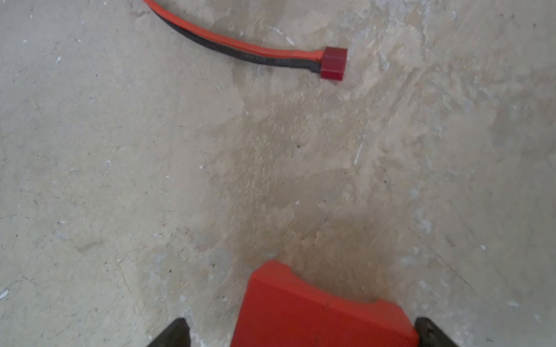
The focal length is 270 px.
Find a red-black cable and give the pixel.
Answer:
(208, 34)

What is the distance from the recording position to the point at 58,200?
6.04 inches

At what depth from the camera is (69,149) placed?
155 millimetres

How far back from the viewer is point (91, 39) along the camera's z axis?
0.160m

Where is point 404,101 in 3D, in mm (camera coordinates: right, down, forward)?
(58, -31, 120)

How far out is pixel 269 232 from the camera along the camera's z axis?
0.415 feet

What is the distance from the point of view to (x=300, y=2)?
13.6cm

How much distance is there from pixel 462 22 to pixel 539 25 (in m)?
0.032

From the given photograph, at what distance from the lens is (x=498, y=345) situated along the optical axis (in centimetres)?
10.1

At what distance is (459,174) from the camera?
11.1 centimetres

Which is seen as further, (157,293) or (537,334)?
(157,293)

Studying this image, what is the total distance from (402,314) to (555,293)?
6.4 cm

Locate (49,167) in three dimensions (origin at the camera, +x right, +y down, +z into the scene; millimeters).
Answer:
(-124, -3, 157)

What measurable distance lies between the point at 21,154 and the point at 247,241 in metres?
0.138

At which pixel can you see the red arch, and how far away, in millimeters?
[321,340], 87 millimeters

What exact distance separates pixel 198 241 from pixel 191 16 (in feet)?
0.362

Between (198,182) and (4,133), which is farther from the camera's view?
(4,133)

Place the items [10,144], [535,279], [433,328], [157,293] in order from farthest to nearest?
1. [10,144]
2. [157,293]
3. [535,279]
4. [433,328]

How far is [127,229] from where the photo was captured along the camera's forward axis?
0.468 ft
